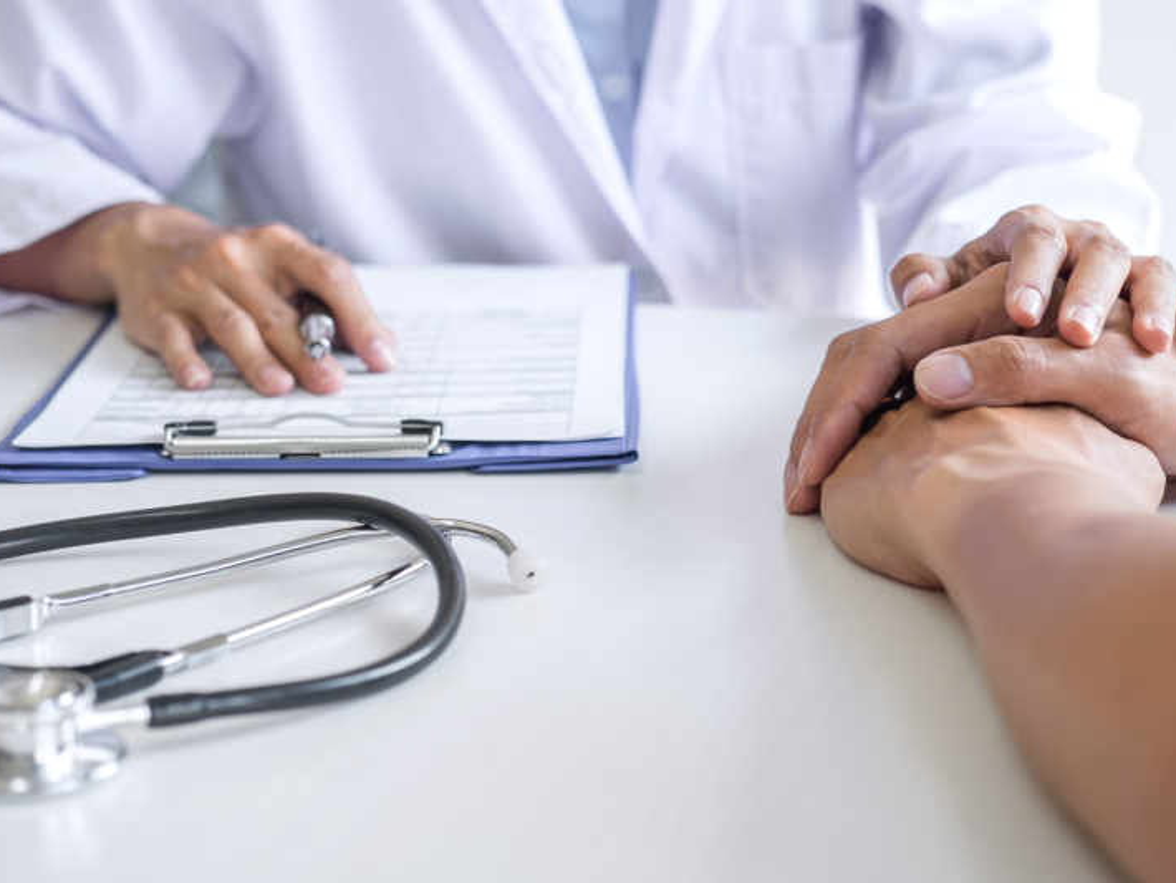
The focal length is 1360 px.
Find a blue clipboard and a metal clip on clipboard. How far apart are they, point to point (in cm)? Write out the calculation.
Blue clipboard: pixel (156, 461), depth ≈ 47.0 cm
Metal clip on clipboard: pixel (302, 444), depth ≈ 47.0 cm
Offset in the image plane ≈ 5.1 cm
Depth offset = 47.0 - 47.0 = 0.0 cm
Total distance = sqrt(offset in the image plane^2 + depth offset^2) = sqrt(5.1^2 + 0.0^2) = 5.1 cm
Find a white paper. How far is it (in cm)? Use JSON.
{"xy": [436, 376], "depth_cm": 53.0}
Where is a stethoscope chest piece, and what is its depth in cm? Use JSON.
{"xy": [32, 739], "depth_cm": 31.4}
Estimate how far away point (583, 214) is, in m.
0.755
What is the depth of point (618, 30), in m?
0.779
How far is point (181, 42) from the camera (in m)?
0.709
